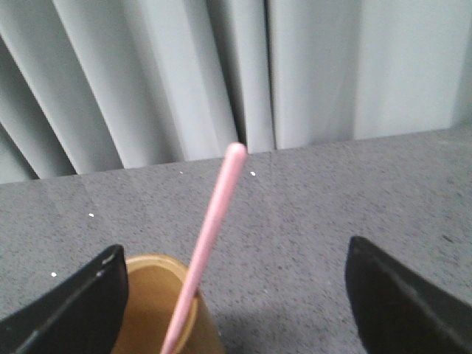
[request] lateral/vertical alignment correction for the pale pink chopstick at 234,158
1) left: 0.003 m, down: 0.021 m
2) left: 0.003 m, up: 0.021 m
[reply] 2
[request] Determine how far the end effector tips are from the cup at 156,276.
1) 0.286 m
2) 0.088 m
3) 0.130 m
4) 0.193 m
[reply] 3
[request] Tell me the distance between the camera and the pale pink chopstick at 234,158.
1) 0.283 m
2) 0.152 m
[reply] 2
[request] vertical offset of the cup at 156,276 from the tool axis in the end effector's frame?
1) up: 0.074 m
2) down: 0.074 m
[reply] 2
